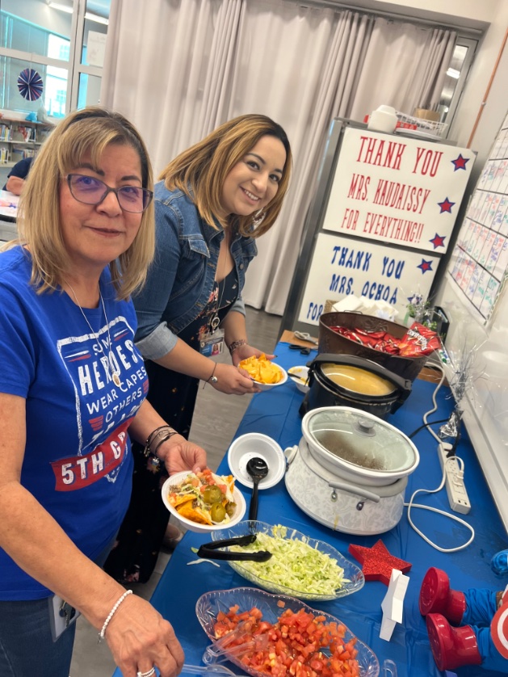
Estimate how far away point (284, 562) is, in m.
0.893
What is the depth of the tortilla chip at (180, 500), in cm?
92.2
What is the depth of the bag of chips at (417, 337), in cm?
168.9
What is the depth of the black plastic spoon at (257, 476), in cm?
113.9
